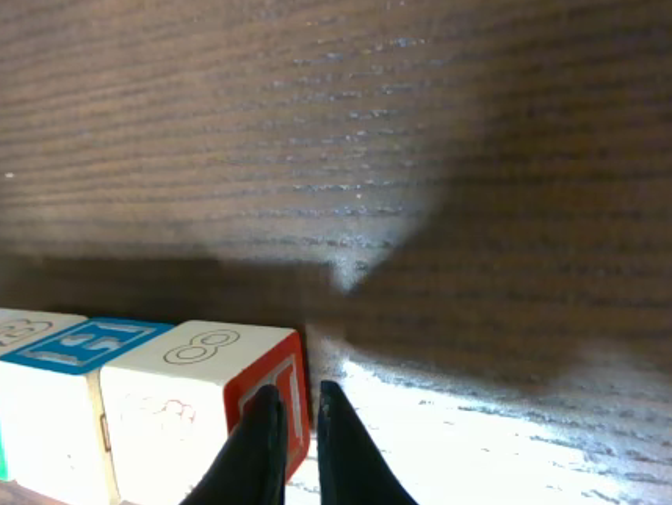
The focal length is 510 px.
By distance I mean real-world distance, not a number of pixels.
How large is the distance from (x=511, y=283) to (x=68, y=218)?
0.11 meters

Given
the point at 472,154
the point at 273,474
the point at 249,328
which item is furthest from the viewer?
the point at 249,328

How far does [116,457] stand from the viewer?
102 mm

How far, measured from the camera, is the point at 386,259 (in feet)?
0.34

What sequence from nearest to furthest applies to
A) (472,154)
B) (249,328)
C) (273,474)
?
(273,474) → (472,154) → (249,328)

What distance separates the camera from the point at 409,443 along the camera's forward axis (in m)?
0.11

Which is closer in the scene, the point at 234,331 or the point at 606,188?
the point at 606,188

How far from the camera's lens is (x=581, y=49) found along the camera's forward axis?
0.281 feet

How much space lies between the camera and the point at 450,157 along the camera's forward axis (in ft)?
0.32

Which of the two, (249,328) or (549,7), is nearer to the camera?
(549,7)

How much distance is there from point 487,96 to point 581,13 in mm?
18

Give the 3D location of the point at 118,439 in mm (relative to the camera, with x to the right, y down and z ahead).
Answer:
(-44, 38, 100)

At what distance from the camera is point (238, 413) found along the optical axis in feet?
0.30

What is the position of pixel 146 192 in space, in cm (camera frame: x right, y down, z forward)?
(-4.7, -1.5, 12.2)

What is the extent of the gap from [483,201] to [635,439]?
0.163ft

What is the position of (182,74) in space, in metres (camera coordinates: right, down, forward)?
(-0.035, -0.041, 0.112)

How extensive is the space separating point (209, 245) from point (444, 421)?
6.4 centimetres

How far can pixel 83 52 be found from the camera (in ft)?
0.40

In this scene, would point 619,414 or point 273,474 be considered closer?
point 273,474

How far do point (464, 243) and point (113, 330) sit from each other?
0.08 metres

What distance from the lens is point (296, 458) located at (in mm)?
111

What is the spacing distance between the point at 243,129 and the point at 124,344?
0.06 metres

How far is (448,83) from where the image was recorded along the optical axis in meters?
0.09
